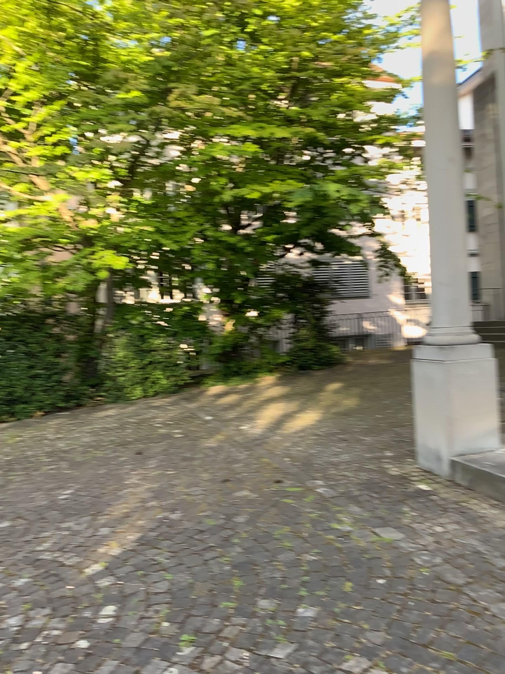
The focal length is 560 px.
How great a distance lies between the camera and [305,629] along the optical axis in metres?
2.19

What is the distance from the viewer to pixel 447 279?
3.98 m

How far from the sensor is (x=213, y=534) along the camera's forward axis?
126 inches

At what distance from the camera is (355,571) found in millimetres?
2609

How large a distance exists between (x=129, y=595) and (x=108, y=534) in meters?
0.86

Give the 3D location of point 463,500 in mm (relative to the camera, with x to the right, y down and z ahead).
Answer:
(1291, 1041, 3414)

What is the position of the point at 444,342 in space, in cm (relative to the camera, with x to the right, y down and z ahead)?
(138, 9, 401)

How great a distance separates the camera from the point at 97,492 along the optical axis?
4387mm

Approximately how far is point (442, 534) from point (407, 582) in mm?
566

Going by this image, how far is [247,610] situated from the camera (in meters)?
2.36

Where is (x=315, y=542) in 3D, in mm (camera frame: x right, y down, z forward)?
(341, 1128, 2967)

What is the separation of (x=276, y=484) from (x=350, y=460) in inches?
29.4

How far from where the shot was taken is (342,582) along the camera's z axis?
8.27ft

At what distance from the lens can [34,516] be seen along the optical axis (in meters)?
4.05

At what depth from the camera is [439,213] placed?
157 inches

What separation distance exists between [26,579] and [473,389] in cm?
305
